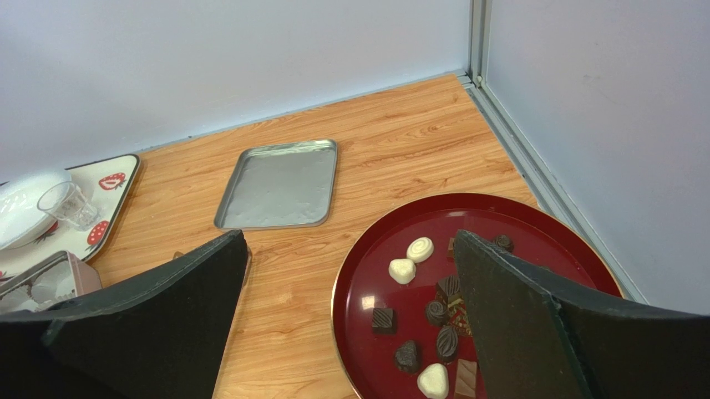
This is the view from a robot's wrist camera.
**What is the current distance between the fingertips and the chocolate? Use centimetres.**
27.6 cm

